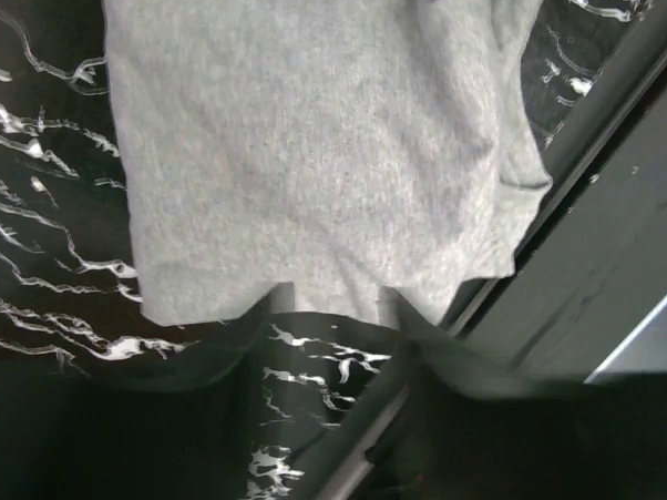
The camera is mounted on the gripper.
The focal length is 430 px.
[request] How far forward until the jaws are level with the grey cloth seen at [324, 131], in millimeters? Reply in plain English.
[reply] Ignoring sideways offset, the grey cloth seen at [324, 131] is ahead of the fingertips along the gripper's axis by 97 millimeters.
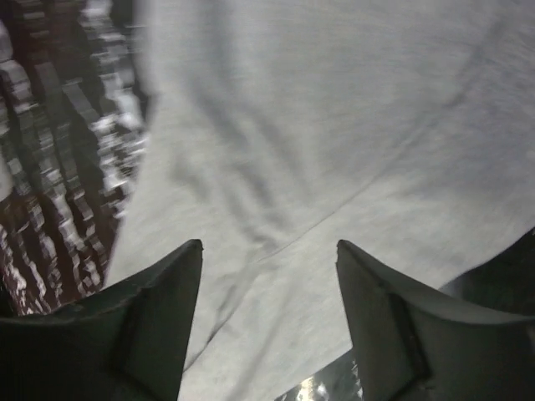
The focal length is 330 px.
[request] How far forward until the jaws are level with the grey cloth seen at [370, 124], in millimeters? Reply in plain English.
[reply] Ignoring sideways offset, the grey cloth seen at [370, 124] is ahead of the fingertips along the gripper's axis by 76 millimeters.
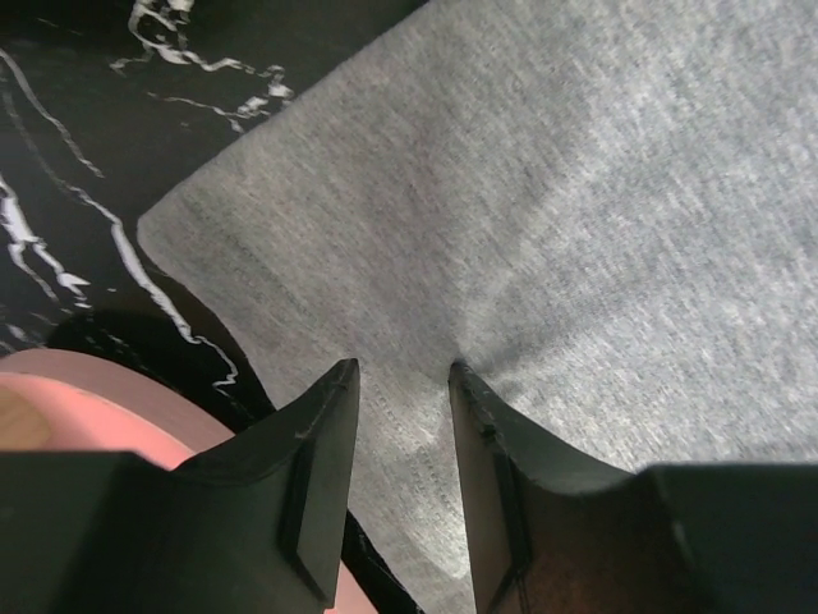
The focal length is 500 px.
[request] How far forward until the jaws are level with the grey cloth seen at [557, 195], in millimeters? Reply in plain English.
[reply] Ignoring sideways offset, the grey cloth seen at [557, 195] is ahead of the fingertips along the gripper's axis by 14 millimeters.
